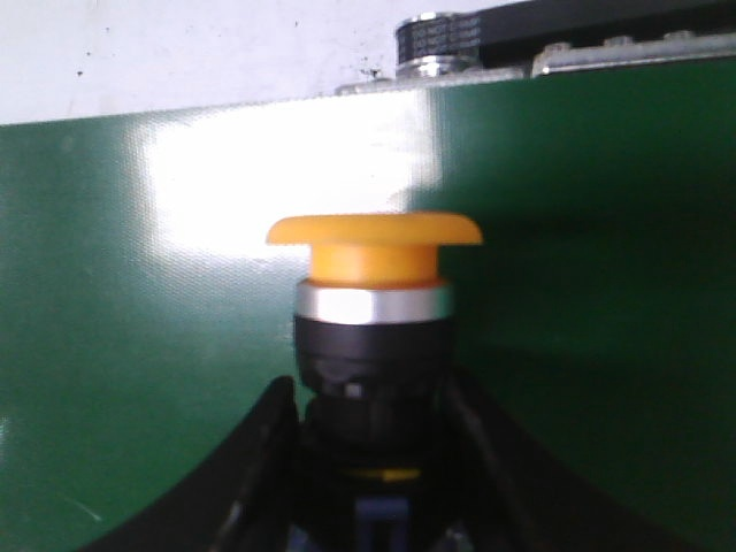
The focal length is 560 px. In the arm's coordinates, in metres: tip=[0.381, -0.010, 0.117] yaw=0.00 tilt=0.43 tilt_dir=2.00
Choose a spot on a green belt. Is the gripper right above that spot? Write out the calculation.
Green belt: at (138, 309)
Where the gripper would land: (378, 418)
Offset right in the image ≈ -0.077 m
Offset up in the image ≈ 0.021 m
Image right, in the arm's axes = (cos(yaw), sin(yaw)) = (cos(0.00), sin(0.00)) = (1.000, 0.000)
Image up, in the arm's axes = (-sin(yaw), cos(yaw)) = (0.000, 1.000)
Move = offset right × image right + offset up × image up = -0.077 × (1.000, 0.000) + 0.021 × (0.000, 1.000) = (-0.077, 0.021) m
Target = tip + move = (0.381, -0.010) + (-0.077, 0.021) = (0.304, 0.011) m
Distance to move = √((-0.077)² + 0.021²) = 0.080 m
Lined up (within 0.02 m)? 0.080 ≥ 0.02, so no
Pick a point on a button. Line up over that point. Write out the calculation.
Button: at (374, 300)
Where the gripper would land: (378, 418)
Offset right in the image ≈ 0.005 m
Offset up in the image ≈ 0.025 m
Image right, in the arm's axes = (cos(yaw), sin(yaw)) = (cos(0.00), sin(0.00)) = (1.000, 0.000)
Image up, in the arm's axes = (-sin(yaw), cos(yaw)) = (0.000, 1.000)
Move = offset right × image right + offset up × image up = 0.005 × (1.000, 0.000) + 0.025 × (0.000, 1.000) = (0.005, 0.025) m
Target = tip + move = (0.381, -0.010) + (0.005, 0.025) = (0.386, 0.015) m
Distance to move = √(0.005² + 0.025²) = 0.025 m
Lined up before moving (within 0.02 m)? 0.025 ≥ 0.02, so no
